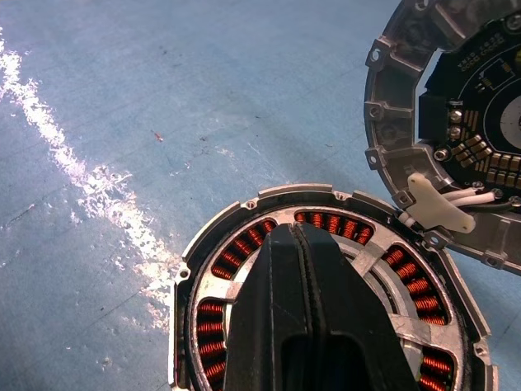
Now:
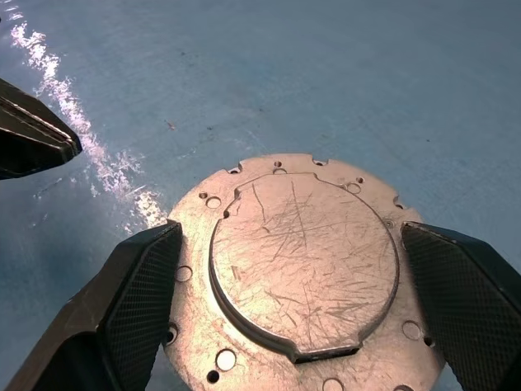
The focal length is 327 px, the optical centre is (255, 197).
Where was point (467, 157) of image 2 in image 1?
hidden
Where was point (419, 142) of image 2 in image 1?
hidden
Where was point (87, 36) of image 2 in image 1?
[52, 31]
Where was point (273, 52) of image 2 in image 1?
[264, 50]
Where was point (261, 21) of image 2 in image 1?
[248, 16]
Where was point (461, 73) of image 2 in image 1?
hidden
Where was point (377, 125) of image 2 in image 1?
hidden
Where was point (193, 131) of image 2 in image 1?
[184, 143]
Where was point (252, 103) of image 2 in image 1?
[247, 109]
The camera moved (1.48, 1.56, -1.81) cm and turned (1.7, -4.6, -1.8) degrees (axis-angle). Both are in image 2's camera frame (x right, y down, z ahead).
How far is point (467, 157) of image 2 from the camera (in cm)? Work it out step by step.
In image 1: hidden, so can't triangulate
Estimated depth ≈ 19.6 cm
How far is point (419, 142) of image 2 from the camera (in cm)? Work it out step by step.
In image 1: hidden, so can't triangulate
Estimated depth ≈ 20.6 cm
